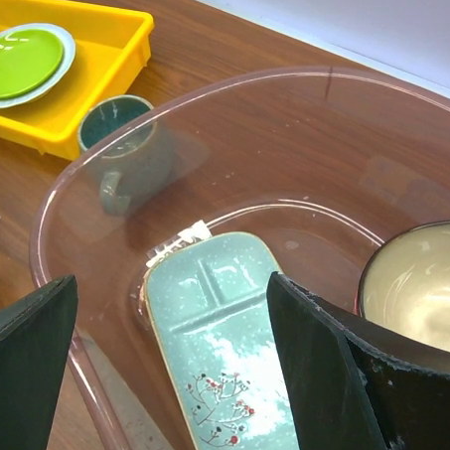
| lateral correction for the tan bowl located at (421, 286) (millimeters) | right by 186 |
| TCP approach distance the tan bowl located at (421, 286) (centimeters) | 7 |
